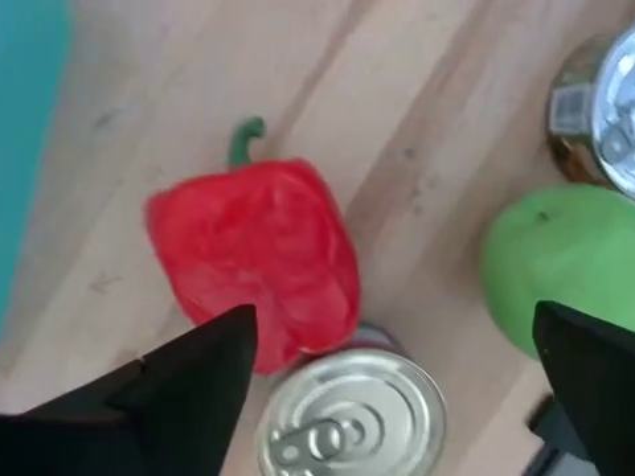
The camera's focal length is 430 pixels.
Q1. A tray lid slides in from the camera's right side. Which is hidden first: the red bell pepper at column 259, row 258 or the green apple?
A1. The green apple.

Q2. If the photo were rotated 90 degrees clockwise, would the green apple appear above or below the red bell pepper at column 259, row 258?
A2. Below.

